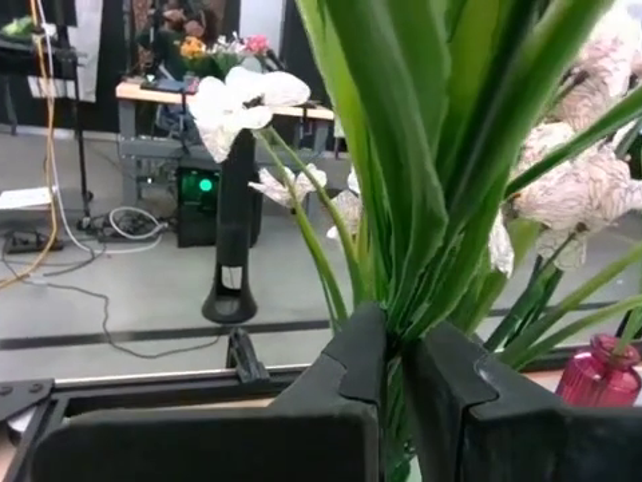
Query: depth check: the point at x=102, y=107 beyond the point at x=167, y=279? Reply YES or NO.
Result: YES
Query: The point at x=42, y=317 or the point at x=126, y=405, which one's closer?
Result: The point at x=126, y=405, by the look of it.
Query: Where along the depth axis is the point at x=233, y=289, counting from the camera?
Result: It's roughly 2.11 m from the lens.
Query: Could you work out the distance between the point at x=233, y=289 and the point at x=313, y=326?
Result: Looks like 0.42 m.
